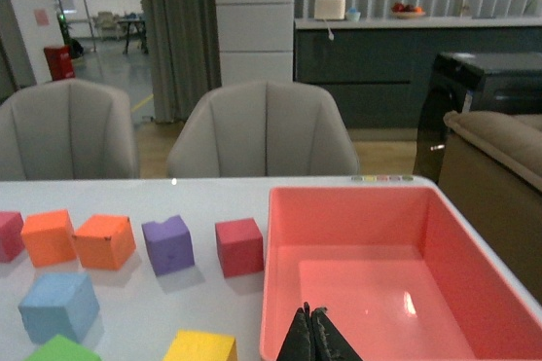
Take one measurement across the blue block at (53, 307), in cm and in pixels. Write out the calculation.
Actual size ≈ 9.2 cm
Edge pixels: (18, 307), (98, 307)
Size in the image = 98 − 18 = 80 px
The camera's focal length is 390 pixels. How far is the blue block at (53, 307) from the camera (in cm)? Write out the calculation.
Depth = focal length × actual size ÷ size in the image = 390 × 9.2 ÷ 80 = 44.8 cm
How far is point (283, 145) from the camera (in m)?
1.009
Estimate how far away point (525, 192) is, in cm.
116.0
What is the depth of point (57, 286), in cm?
45.3
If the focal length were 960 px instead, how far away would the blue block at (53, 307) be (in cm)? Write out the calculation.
Depth = focal length × actual size ÷ size in the image = 960 × 9.2 ÷ 80 = 110.4 cm
